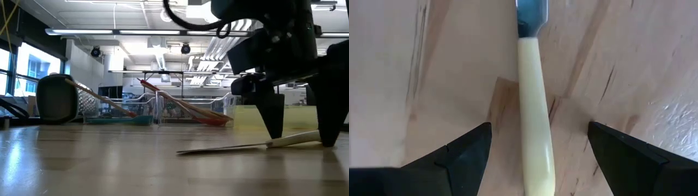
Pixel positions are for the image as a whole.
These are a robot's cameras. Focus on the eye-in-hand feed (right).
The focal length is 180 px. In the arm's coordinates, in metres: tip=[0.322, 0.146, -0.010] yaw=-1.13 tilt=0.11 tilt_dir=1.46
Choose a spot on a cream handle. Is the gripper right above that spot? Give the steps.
Cream handle: pixel (534, 135)
Where the gripper would land: (543, 128)
Offset right in the image ≈ -0.005 m
Offset up in the image ≈ 0.001 m
Image right, in the arm's axes = (cos(yaw), sin(yaw)) = (cos(-1.13), sin(-1.13)) = (0.427, -0.904)
Image up, in the arm's axes = (-sin(yaw), cos(yaw)) = (0.904, 0.427)
Move = offset right · image right + offset up · image up = -0.005 · (0.427, -0.904) + 0.001 · (0.904, 0.427) = (-0.001, 0.005) m
Target = tip + move = (0.322, 0.146) + (-0.001, 0.005) = (0.321, 0.151) m
Length of the move = √((-0.001)² + 0.005²) = 0.005 m
Lined up (within 0.02 m)? 0.005 < 0.02, so yes
